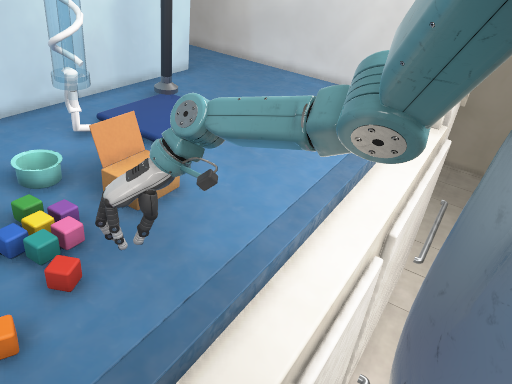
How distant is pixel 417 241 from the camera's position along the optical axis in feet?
8.068

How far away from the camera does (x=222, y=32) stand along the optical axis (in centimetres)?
201.8

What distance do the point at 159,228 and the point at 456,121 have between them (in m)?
3.059

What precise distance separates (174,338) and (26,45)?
3.131ft

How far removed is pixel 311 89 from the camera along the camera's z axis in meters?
1.708

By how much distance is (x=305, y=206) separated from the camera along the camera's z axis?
3.091 ft

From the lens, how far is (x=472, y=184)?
10.430 feet

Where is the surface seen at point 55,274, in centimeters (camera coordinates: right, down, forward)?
(-29.9, 12.3, 63.3)

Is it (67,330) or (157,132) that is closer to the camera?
(67,330)

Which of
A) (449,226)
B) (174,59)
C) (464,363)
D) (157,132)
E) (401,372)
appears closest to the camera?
(464,363)

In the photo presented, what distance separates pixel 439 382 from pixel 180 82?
5.030 ft

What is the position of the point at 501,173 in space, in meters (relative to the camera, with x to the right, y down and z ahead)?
(0.112, -0.008, 0.195)

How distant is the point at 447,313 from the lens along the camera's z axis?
205mm

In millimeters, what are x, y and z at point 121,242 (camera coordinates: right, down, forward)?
(-211, 79, 666)

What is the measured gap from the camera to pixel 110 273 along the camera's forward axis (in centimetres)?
69.7

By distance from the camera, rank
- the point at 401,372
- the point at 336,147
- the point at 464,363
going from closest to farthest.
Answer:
the point at 464,363, the point at 401,372, the point at 336,147

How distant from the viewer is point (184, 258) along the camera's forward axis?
0.749 metres

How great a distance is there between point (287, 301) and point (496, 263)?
60.1 centimetres

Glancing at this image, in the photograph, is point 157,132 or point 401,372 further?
point 157,132

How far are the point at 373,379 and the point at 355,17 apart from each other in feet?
4.622

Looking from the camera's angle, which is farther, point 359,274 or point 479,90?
point 479,90

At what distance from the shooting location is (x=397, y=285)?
211.2cm

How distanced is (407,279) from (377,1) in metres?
1.325
